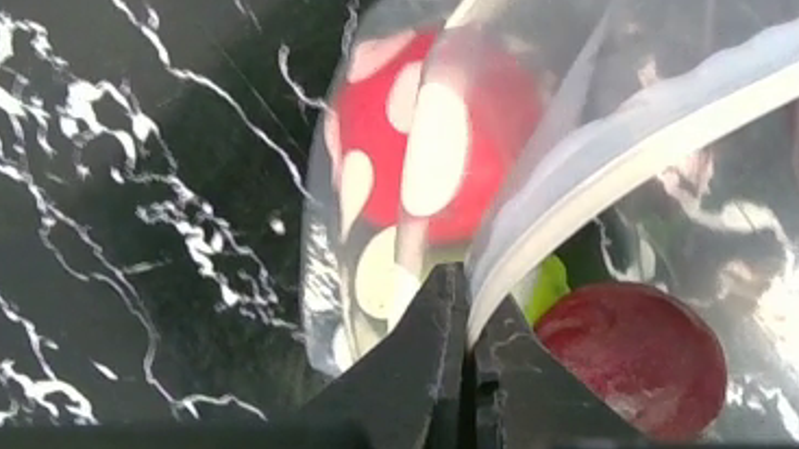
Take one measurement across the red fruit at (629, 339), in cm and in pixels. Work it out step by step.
Real size ≈ 5.6 cm
Edge pixels: (575, 290), (716, 417)
Size in pixels = √((716 - 575)² + (417 - 290)²) = 190 px
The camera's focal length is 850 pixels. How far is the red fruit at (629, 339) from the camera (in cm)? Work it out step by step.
Distance from the camera = focal length · real size / size in pixels = 850 · 5.6 / 190 = 25.1 cm
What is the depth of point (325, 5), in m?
0.350
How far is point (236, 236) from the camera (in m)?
0.359
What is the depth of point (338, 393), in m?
0.090
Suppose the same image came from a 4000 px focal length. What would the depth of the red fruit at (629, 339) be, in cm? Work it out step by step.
Distance from the camera = focal length · real size / size in pixels = 4000 · 5.6 / 190 = 117.9 cm
